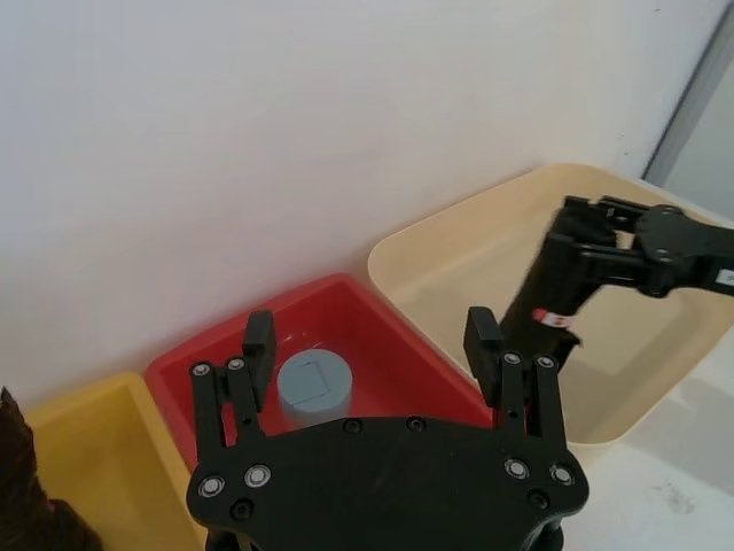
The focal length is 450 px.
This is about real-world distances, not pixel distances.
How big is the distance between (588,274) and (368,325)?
0.601 feet

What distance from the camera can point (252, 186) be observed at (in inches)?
13.20

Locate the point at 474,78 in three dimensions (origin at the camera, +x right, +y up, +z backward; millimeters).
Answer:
(103, 189, -427)

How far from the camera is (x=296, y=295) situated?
0.40 metres

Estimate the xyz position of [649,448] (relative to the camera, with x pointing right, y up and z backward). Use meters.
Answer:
(0.251, -0.151, -0.394)

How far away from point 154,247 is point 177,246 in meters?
0.02

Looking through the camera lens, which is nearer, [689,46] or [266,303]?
[266,303]

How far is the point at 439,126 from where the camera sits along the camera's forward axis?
43.2cm

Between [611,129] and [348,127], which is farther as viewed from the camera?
[611,129]

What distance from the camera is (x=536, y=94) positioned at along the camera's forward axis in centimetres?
50.3

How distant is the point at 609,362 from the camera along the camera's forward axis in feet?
1.47

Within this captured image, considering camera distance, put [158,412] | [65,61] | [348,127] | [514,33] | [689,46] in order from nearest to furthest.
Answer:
[65,61], [158,412], [348,127], [514,33], [689,46]

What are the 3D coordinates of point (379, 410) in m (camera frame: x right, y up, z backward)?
(0.011, -0.112, -0.381)

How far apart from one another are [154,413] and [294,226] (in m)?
0.18

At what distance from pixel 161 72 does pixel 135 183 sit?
0.07 meters

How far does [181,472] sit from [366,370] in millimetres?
175

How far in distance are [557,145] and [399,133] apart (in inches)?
11.67

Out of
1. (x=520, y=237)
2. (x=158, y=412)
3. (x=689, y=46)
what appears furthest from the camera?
(x=689, y=46)

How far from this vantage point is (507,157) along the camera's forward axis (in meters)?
0.54

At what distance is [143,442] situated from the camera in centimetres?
33.6

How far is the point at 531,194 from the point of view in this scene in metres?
0.58

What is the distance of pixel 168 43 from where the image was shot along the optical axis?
249 millimetres

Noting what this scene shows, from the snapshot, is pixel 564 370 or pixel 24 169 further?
pixel 564 370
